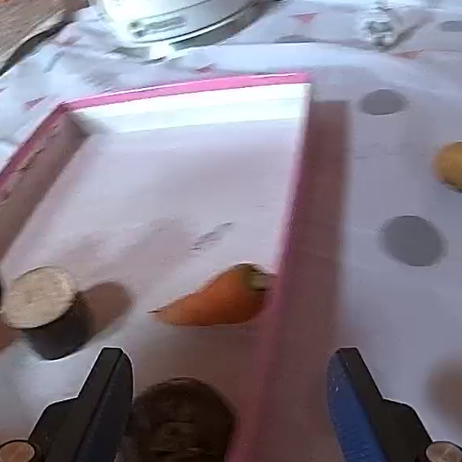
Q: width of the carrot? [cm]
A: 1.9
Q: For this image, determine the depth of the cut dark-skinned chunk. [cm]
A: 19.4
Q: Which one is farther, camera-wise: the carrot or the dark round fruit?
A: carrot
